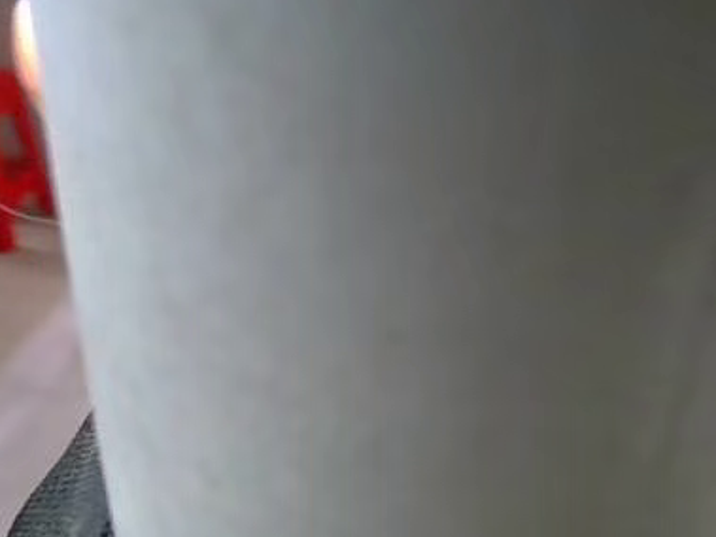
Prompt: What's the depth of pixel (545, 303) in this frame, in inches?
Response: 2

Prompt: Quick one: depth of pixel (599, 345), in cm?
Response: 5

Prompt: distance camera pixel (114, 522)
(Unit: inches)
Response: 2

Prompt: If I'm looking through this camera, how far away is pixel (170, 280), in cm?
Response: 5

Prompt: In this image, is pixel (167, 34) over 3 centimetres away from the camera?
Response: Yes.

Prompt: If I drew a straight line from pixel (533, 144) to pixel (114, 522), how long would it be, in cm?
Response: 4

